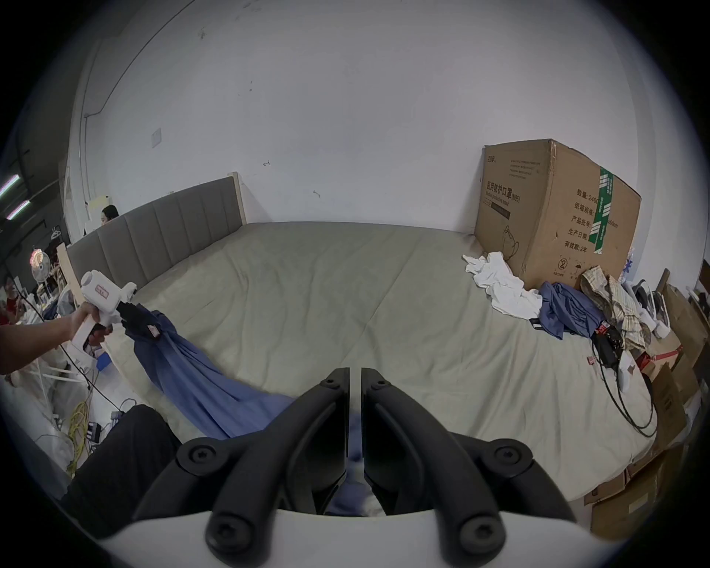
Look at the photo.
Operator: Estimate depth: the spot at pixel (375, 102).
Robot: Roughly 0.814 m.
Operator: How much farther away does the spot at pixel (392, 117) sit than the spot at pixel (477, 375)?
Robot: Close to 0.507 m.
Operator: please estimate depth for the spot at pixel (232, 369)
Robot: Approximately 0.359 m.
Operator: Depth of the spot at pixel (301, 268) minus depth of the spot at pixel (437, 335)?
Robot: Roughly 0.273 m farther from the camera.
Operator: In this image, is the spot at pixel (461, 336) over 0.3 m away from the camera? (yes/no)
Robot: Yes
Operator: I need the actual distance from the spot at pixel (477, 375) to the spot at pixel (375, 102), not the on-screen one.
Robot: About 1.218 m apart.
